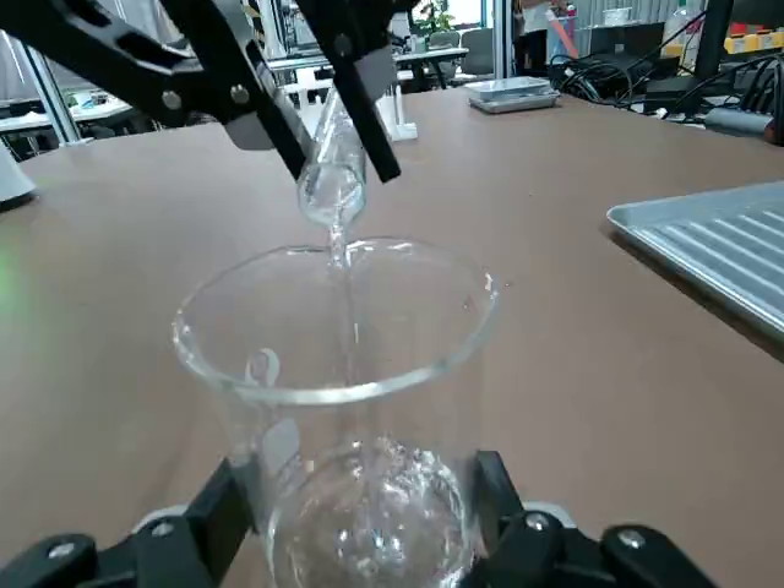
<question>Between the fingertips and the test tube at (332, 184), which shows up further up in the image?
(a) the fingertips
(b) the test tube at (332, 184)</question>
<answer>b</answer>
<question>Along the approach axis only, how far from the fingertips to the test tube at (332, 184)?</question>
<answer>30 mm</answer>
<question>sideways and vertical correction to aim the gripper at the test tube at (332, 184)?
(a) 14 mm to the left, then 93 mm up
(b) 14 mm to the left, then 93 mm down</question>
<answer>a</answer>
